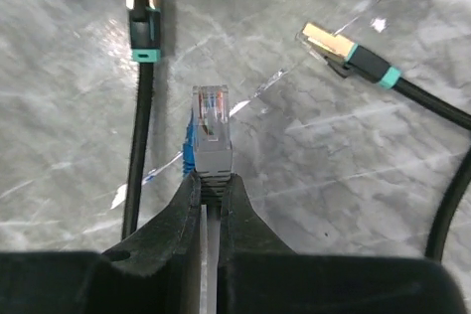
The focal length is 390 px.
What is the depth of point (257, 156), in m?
0.18
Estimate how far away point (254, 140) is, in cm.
18.1
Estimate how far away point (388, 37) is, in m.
0.17
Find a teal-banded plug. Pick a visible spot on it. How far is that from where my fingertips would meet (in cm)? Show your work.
Where the fingertips would meet: at (213, 183), depth ≈ 14.9 cm
Teal-banded plug: at (142, 0), depth ≈ 15.5 cm
Forward = object depth - fingertip depth = 15.5 - 14.9 = 0.6 cm
Right of the fingertips ≈ -2.9 cm
Down from the fingertips ≈ -7.2 cm
Straight-line distance = √(forward² + right² + down²) = √(0.6² + (-2.9)² + (-7.2)²) = 7.8 cm
